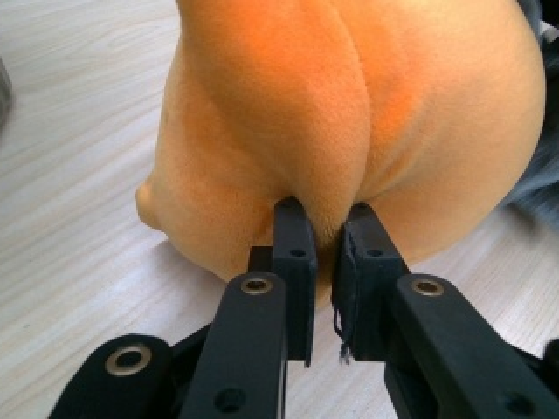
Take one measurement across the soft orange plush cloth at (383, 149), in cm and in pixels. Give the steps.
Actual size ≈ 11.4 cm
Edges: (158, 149), (531, 149)
Apparent size = 531 - 158 = 373 px
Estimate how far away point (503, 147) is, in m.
0.113
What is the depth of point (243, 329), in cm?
6.0
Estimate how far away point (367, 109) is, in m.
0.098
